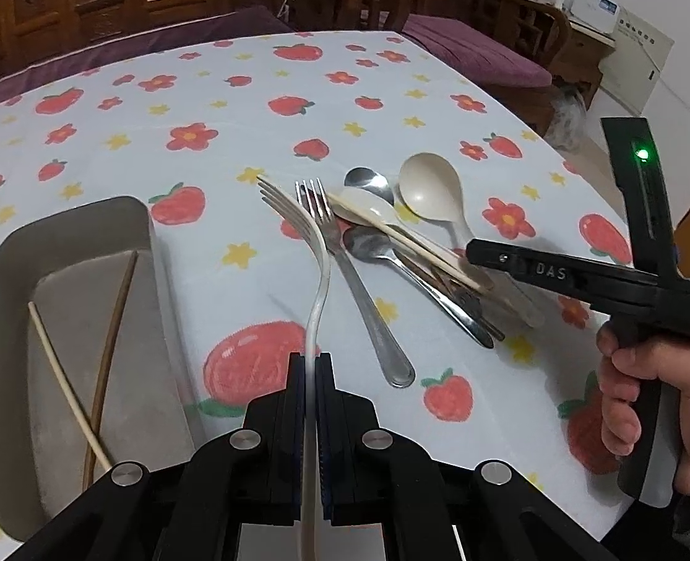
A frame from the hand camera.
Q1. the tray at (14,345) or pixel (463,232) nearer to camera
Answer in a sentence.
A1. The tray at (14,345) is the nearer one.

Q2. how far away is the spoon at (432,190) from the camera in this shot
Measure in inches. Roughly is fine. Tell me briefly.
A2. Somewhere near 12 in.

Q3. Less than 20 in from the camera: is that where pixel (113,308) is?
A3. Yes

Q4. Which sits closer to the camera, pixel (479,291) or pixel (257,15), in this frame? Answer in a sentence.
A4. It's pixel (479,291).

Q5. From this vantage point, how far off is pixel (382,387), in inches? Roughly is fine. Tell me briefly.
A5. About 9 in.

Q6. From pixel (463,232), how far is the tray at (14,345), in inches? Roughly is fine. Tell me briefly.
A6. Around 14 in.

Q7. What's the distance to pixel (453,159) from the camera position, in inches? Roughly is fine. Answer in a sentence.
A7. I'd say 15 in.

